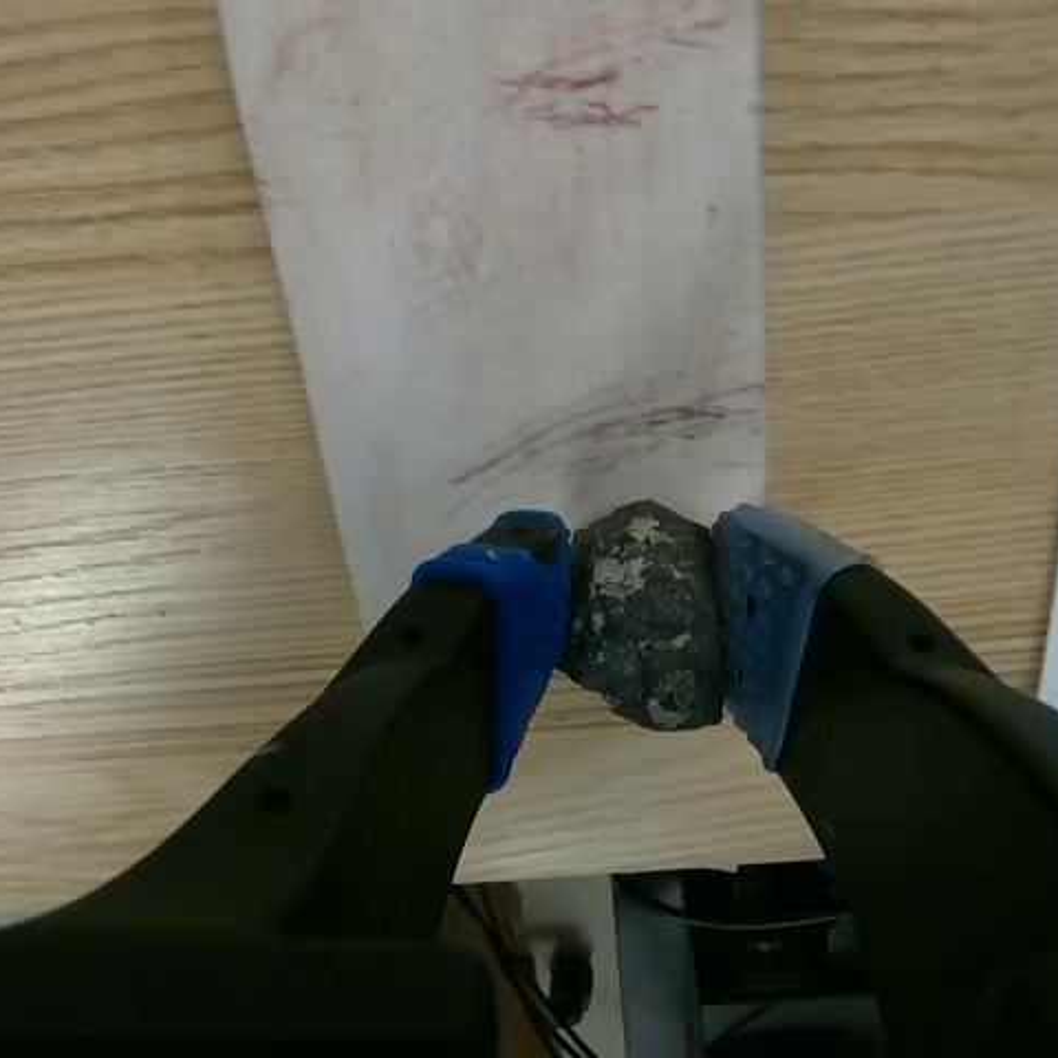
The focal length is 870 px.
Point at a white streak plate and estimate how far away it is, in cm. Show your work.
Pixel: (510, 287)
Opposite edges: (289, 310), (761, 300)
Size in the image = sqrt((761 - 289)**2 + (310 - 300)**2) = 472 px
Actual size ~ 5.8 cm
Distance from the camera = focal length * actual size / size in the image = 870 * 5.8 / 472 = 10.7 cm
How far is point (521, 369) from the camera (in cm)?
10.7
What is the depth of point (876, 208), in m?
0.114
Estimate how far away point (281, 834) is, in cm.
7.2
